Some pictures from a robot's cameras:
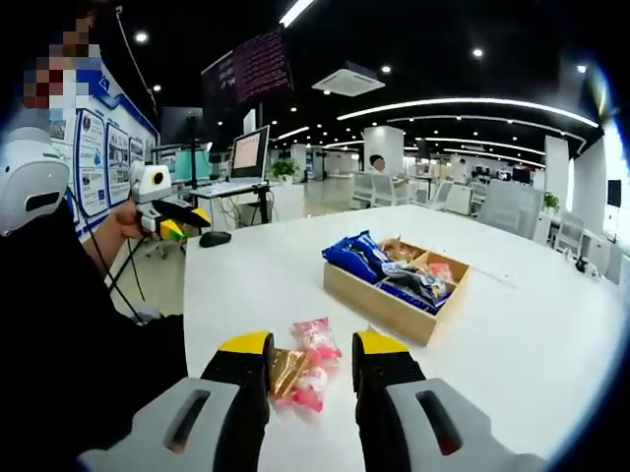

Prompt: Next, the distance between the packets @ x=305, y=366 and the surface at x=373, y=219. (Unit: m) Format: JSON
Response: {"value_m": 0.7}

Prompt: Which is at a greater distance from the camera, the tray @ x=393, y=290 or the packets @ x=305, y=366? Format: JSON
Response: {"value": "tray"}

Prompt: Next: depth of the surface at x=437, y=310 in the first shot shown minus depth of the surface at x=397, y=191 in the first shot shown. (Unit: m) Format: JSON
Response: {"value_m": -2.9}

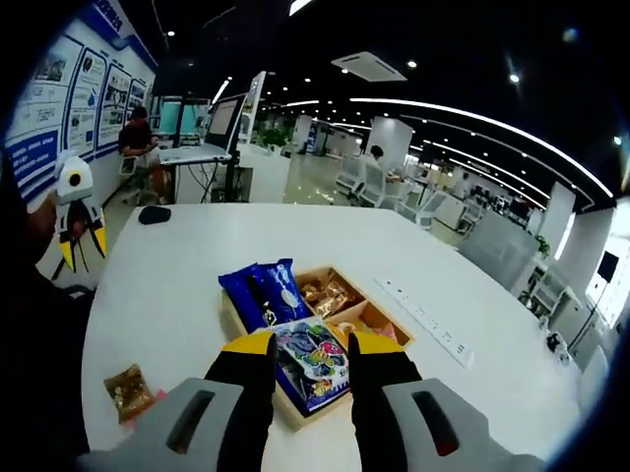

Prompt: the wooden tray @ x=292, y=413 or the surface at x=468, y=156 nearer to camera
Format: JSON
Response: {"value": "wooden tray @ x=292, y=413"}

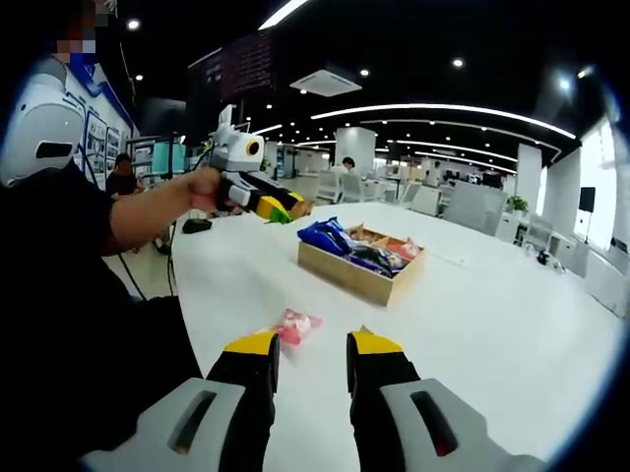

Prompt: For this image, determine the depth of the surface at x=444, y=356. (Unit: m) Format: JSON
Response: {"value_m": 0.2}

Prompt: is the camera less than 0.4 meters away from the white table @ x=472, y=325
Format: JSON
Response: {"value": true}

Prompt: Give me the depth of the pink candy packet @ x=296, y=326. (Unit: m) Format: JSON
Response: {"value_m": 0.2}

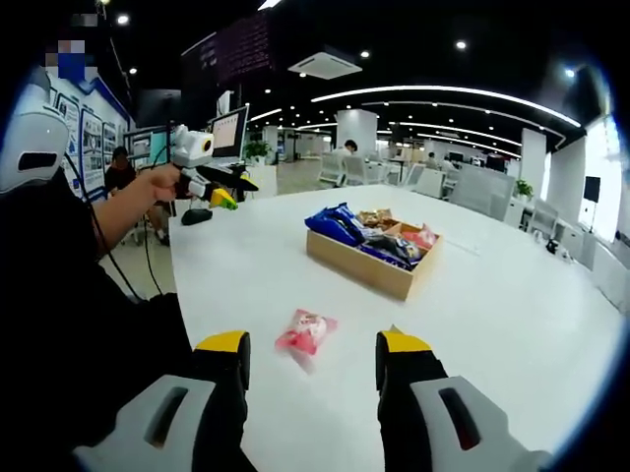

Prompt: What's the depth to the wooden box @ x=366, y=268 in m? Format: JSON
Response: {"value_m": 0.3}

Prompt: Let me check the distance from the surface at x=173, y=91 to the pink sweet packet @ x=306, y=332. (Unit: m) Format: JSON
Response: {"value_m": 1.9}

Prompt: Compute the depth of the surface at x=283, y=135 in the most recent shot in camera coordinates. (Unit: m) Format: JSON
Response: {"value_m": 4.8}

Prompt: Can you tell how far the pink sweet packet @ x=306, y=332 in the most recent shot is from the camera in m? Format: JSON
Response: {"value_m": 0.2}

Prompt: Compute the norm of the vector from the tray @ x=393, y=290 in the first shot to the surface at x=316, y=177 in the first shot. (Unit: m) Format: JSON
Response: {"value_m": 5.0}

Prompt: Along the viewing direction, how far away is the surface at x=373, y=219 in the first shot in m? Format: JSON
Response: {"value_m": 0.8}

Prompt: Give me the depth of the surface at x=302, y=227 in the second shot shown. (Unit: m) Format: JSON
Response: {"value_m": 0.6}

